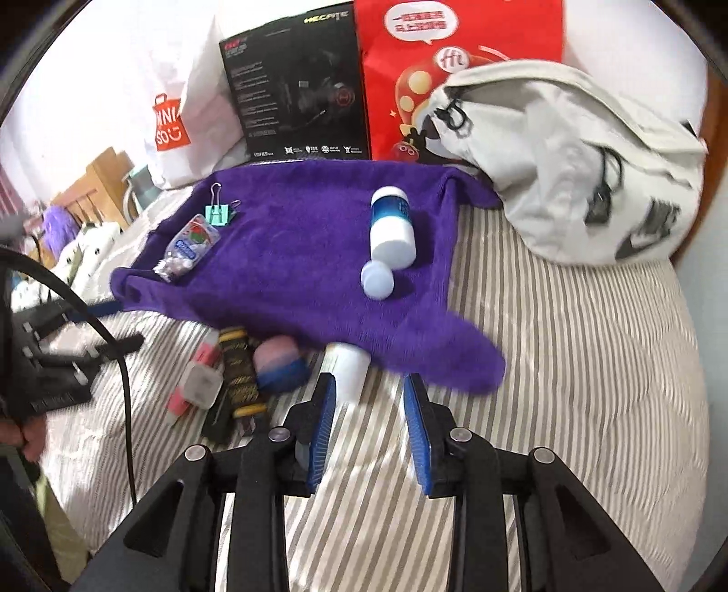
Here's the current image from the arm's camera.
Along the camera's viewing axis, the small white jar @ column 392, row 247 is 20.6 cm out.
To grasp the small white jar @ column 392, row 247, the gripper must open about 3.3 cm.
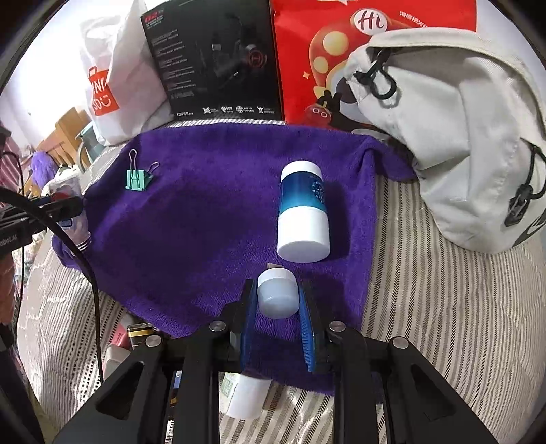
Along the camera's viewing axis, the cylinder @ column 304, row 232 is 12.9 cm out.
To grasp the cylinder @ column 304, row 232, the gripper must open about 3.3 cm.
